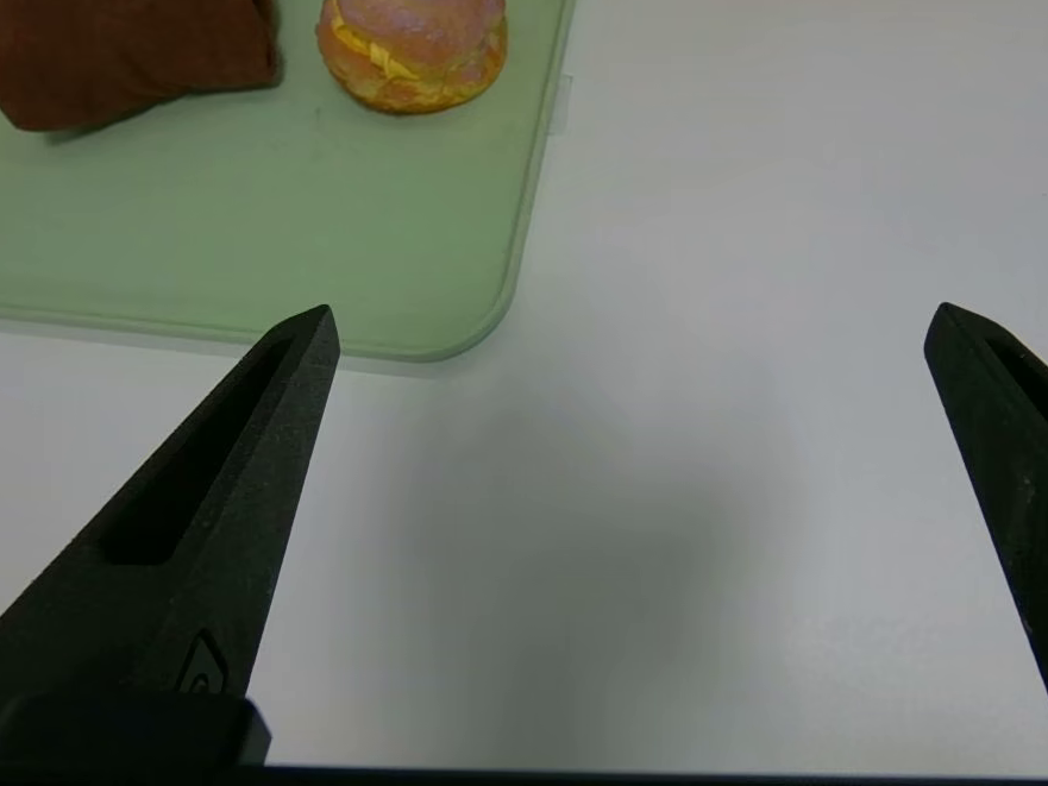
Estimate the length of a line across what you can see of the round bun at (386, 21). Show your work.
Physical size ~ 7.4 cm
Endpoints: (319, 21), (506, 21)
Size in the image = 506 - 319 = 187 px
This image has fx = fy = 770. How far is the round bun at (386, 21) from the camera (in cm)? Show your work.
Distance = focal length * physical size / size in the image = 770 * 7.4 / 187 = 30.5 cm
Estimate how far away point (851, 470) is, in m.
0.25
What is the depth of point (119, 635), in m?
0.06
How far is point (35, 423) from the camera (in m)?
0.30
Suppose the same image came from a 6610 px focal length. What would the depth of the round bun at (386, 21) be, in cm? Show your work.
Distance = focal length * physical size / size in the image = 6610 * 7.4 / 187 = 261.6 cm
